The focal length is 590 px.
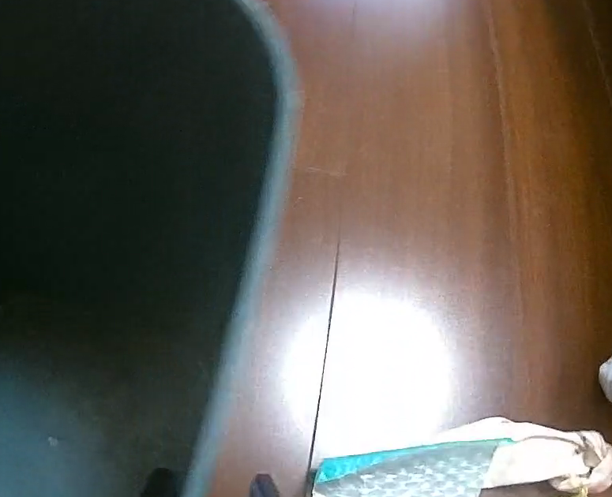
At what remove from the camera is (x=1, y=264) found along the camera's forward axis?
32.1cm

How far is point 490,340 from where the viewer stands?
0.43 m

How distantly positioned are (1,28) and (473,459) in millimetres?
369

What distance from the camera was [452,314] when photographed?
434mm

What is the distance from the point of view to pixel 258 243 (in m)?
0.11

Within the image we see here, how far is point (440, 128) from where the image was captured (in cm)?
51.3

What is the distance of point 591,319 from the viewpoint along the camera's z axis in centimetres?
45.0

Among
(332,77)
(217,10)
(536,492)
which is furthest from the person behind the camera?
(332,77)

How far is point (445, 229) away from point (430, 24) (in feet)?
0.82

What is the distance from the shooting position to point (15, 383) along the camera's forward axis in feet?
1.09

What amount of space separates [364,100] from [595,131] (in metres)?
0.25

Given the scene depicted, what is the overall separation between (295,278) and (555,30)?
1.517ft

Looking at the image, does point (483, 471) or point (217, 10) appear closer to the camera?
point (217, 10)

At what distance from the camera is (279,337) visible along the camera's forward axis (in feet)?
1.33

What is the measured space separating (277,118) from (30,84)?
115 mm

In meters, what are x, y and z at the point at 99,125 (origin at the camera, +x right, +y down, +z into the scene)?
(-0.074, -0.047, 0.202)

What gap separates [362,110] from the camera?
508 mm

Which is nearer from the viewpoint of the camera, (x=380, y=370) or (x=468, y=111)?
(x=380, y=370)

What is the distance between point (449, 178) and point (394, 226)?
0.246 ft

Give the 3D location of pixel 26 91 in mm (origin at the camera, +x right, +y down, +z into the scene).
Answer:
(-99, -62, 192)

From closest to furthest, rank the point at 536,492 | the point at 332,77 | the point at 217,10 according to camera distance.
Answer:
the point at 217,10 → the point at 536,492 → the point at 332,77

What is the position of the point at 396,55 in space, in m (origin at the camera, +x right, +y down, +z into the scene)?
(0.091, -0.190, 0.547)

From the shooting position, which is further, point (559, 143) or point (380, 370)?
point (559, 143)
